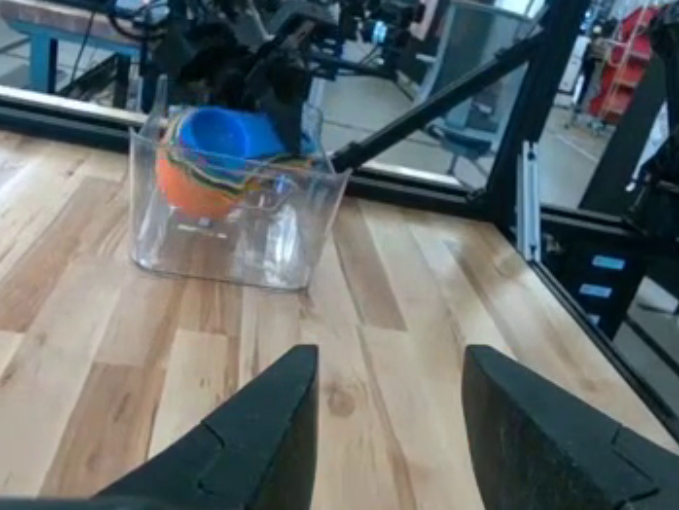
Question: From this vantage point, how far off is point (123, 312), in inches?
Answer: 17.1 inches

Question: Out of point (281, 211) and point (224, 477), which is closer in?
Answer: point (224, 477)

Question: What distance is there between point (339, 501) and point (281, 211), in inches?
Answer: 9.3 inches

Question: How far off is point (209, 368) from whoever took this picture, in inches?
Answer: 15.8 inches

Question: Depth estimate for point (45, 396), please. Measure in inches.
Answer: 13.5 inches

Question: In this picture, how far from the camera is point (485, 337), in inches?
Answer: 20.8 inches

Question: Depth estimate for point (339, 501), please. Measure in inches.
Answer: 12.8 inches

